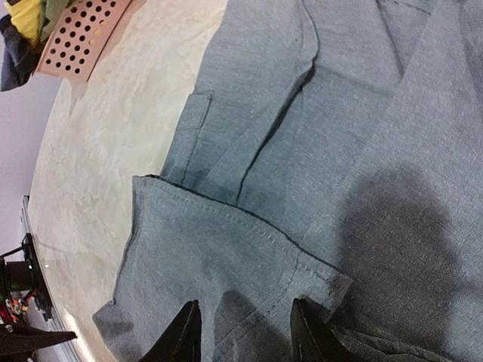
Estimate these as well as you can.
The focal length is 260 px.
Operator: With respect to the image's vertical axis, is the grey cloth @ column 351, row 147 displaced down or up from the grey fabric @ column 195, row 246?
Robot: up
Operator: in the photo, which way should the gripper shift sideways to get out of the way of the grey cloth @ column 351, row 147?
Robot: left
Operator: Toward the pink lattice basket @ column 86, row 26: must the grey fabric @ column 195, row 246 shift left or right in the frame?
Robot: left
Operator: depth check: moving the pink lattice basket @ column 86, row 26 to the grey fabric @ column 195, row 246, does it go closer to the camera or farther from it?
Robot: closer
Operator: The pink lattice basket @ column 86, row 26 is where the grey cloth @ column 351, row 147 needs to go. Does it have to move closer to the camera or farther from the camera?
Robot: farther
Operator: Considering only vertical motion in the image, which direction moves the gripper away from the pink lattice basket @ column 86, row 26?
Robot: down
